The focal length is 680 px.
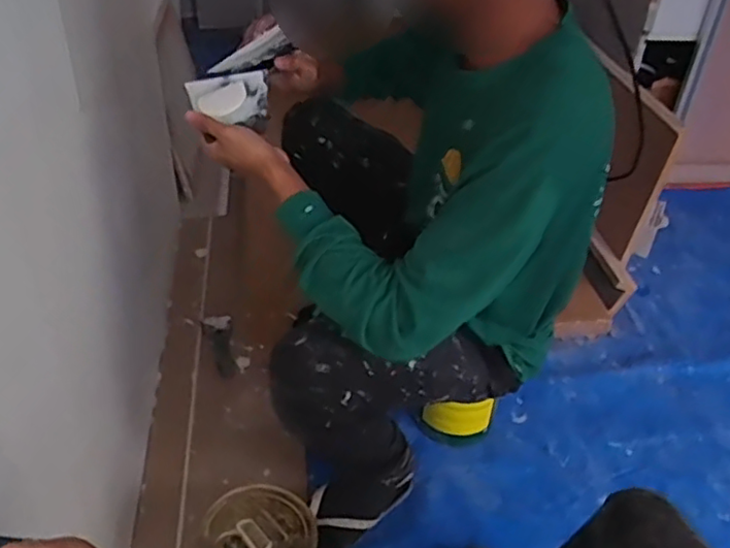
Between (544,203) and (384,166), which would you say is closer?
(544,203)

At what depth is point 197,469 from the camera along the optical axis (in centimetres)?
126.7

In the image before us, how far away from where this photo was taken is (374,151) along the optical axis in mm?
1229

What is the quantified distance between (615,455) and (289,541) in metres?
0.721

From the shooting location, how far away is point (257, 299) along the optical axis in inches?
59.81

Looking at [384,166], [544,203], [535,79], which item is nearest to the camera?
[535,79]

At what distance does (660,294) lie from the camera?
1765 mm

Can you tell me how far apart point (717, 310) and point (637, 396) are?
427 millimetres

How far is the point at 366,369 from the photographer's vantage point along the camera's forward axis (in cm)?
88.5

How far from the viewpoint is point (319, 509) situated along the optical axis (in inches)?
44.93

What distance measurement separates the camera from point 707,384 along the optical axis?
4.910 ft

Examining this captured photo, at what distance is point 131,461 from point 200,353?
338mm

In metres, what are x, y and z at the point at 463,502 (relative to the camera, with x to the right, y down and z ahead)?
(0.181, 0.419, 1.246)

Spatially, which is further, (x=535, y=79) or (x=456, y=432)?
(x=456, y=432)

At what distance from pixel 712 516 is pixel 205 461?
0.940m

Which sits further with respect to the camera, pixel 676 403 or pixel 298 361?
pixel 676 403

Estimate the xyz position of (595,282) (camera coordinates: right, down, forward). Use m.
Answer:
(0.516, 0.018, 1.516)

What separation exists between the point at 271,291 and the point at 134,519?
538 mm

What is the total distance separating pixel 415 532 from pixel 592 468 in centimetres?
38.1

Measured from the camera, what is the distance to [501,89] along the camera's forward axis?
0.753 meters

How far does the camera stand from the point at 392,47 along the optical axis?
108.4 cm

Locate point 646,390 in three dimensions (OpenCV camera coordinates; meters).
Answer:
(0.616, 0.255, 1.481)

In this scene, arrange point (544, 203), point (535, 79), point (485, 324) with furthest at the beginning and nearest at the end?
1. point (485, 324)
2. point (544, 203)
3. point (535, 79)
